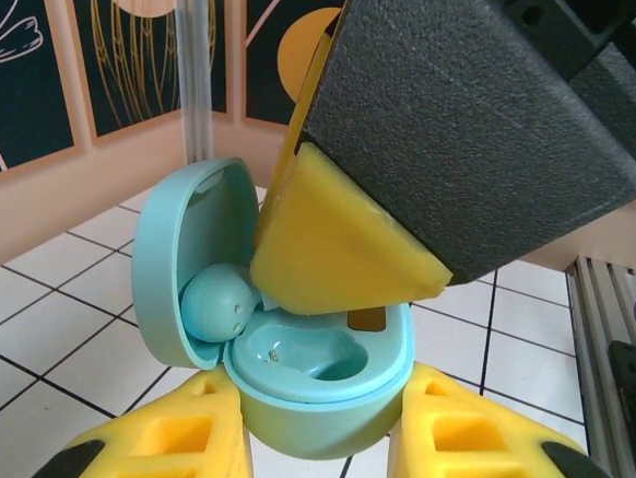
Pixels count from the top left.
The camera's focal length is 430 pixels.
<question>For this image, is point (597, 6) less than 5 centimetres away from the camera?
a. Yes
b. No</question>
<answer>b.</answer>
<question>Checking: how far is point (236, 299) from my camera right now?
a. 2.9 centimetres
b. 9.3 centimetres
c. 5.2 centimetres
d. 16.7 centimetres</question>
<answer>b.</answer>
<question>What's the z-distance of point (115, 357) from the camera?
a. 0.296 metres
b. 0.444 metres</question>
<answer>b.</answer>
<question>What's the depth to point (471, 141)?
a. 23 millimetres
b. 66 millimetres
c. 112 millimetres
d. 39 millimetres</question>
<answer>b.</answer>
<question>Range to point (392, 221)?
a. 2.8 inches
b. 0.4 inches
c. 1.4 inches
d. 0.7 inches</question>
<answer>a.</answer>
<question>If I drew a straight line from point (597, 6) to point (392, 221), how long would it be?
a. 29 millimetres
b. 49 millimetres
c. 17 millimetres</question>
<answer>b.</answer>
